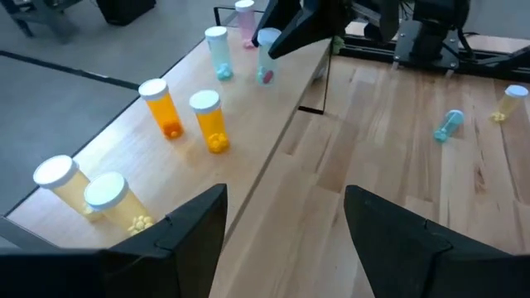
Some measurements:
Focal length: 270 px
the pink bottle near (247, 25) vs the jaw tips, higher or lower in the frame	higher
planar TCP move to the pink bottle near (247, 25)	3.9 cm left, then 9.5 cm up
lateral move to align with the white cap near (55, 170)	16.3 cm left
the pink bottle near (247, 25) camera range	38.5 cm
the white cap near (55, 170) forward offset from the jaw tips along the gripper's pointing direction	7.8 cm
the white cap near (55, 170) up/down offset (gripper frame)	2.4 cm down
